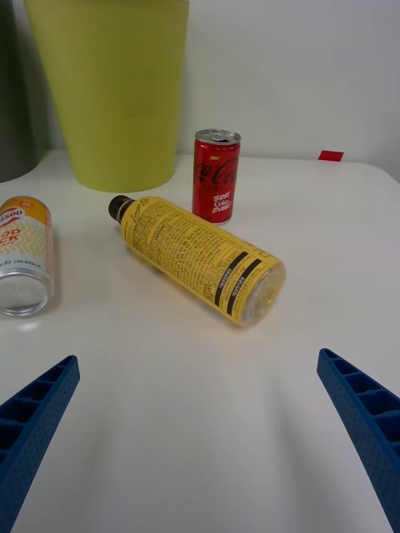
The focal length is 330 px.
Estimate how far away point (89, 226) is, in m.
0.399
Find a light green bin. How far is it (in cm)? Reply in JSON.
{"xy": [117, 92], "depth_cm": 38.6}
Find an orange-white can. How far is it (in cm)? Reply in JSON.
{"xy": [25, 254], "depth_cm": 26.7}
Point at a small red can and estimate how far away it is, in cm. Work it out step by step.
Position in the image: (216, 176)
Edges: (194, 174), (236, 178)
Span in the image = sqrt((236 - 194)^2 + (178 - 174)^2) = 42 px
Physical span ≈ 5.0 cm
Depth = focal length * physical span / span in the image = 330 * 5.0 / 42 = 39.3 cm
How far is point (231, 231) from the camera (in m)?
0.405
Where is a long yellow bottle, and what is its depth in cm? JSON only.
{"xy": [196, 259], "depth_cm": 27.1}
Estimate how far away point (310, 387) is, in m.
0.241
